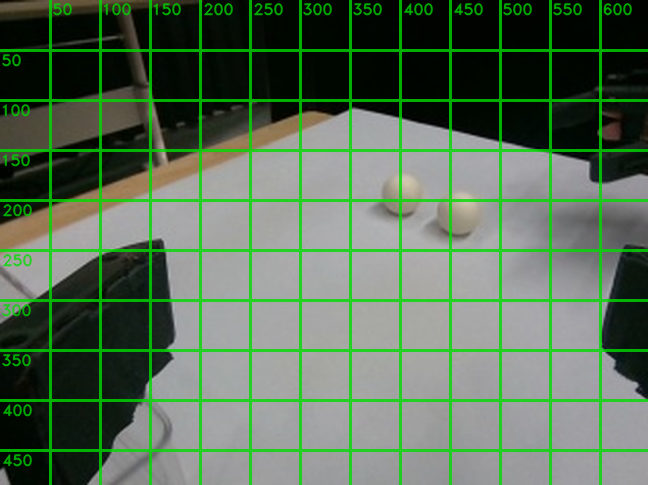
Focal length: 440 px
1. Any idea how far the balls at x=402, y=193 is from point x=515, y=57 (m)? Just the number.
0.520
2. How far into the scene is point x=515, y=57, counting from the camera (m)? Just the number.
0.766
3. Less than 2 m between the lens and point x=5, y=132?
Yep
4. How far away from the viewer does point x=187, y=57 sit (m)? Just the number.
2.252
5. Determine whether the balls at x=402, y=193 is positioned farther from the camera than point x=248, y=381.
Yep
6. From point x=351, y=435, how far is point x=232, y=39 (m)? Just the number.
2.555
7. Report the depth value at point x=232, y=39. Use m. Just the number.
2.428
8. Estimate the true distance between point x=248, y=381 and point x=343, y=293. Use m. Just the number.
0.102
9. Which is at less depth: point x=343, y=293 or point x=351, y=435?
point x=351, y=435
